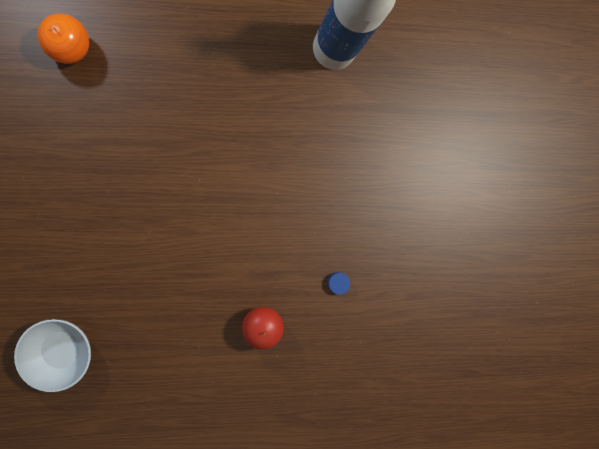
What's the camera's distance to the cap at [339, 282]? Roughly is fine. 30 inches.
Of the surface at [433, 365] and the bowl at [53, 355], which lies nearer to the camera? The bowl at [53, 355].
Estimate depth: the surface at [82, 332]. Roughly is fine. 27 inches.
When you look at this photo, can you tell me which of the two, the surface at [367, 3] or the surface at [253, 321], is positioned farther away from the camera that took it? The surface at [253, 321].
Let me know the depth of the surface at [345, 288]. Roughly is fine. 30 inches.
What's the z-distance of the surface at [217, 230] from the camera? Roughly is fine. 29 inches.
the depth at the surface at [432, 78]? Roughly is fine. 32 inches.
